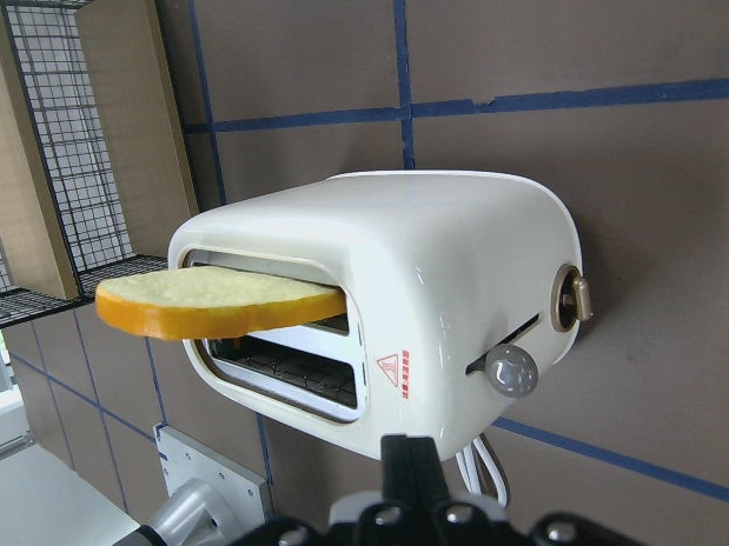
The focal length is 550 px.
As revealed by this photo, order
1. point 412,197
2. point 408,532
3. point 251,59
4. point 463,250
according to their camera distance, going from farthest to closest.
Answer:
point 251,59 → point 412,197 → point 463,250 → point 408,532

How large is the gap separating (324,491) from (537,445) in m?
0.286

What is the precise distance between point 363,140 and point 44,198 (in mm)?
286

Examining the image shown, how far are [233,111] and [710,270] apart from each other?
41.7 centimetres

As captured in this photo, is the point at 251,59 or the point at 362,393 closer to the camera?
the point at 362,393

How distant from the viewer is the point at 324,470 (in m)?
0.595

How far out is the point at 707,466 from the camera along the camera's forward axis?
33.2 cm

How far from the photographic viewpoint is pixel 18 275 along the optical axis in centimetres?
57.1

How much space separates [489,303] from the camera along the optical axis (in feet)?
0.845

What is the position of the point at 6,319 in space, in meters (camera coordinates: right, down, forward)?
(-0.322, 0.042, 0.493)

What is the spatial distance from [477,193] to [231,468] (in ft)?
1.827

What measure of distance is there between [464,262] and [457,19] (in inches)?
7.49

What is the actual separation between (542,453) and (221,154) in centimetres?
40.5

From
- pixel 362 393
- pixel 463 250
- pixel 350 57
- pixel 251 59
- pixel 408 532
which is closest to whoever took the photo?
pixel 408 532

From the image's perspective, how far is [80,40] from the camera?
2.086ft

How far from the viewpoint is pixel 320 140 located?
46.4 cm

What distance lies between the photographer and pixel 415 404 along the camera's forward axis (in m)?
0.249

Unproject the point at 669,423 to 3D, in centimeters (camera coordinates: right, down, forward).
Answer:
(19.1, 9.4, 34.0)

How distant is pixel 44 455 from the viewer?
1375mm

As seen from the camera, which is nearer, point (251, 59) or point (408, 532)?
point (408, 532)

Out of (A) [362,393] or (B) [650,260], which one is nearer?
(A) [362,393]

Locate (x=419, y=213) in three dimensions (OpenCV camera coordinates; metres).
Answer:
(0.028, -0.030, 0.273)

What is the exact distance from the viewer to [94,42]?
61.9 centimetres
